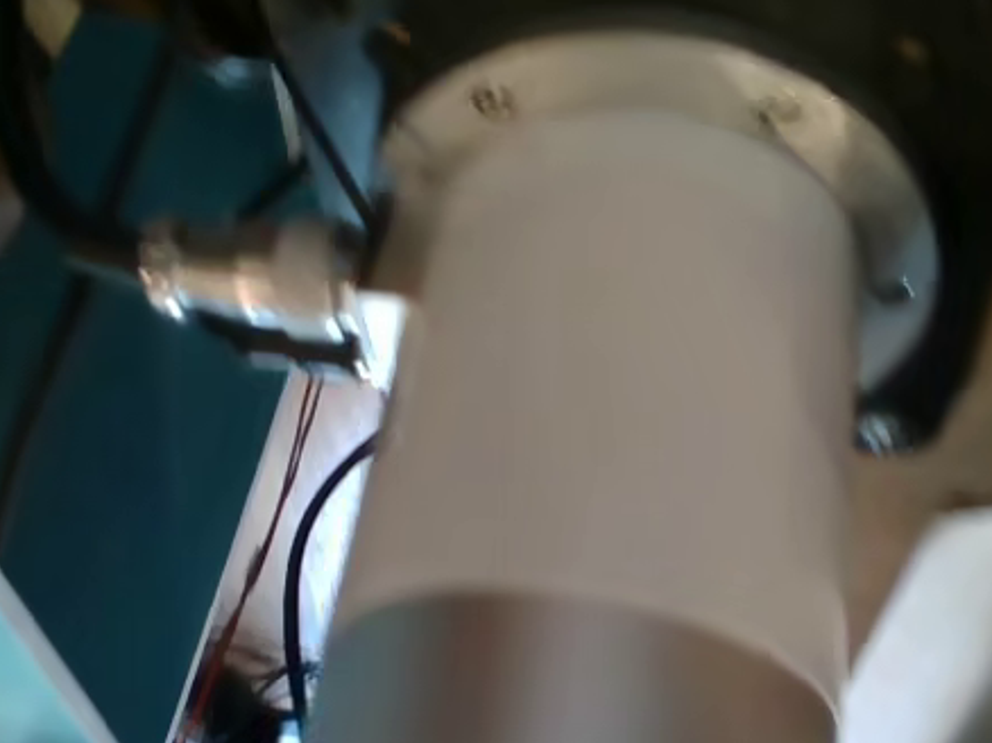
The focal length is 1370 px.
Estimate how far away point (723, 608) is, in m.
0.21
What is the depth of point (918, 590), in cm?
25.5
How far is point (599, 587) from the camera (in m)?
0.21
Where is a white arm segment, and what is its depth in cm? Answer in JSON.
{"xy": [605, 635], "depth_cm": 20.2}
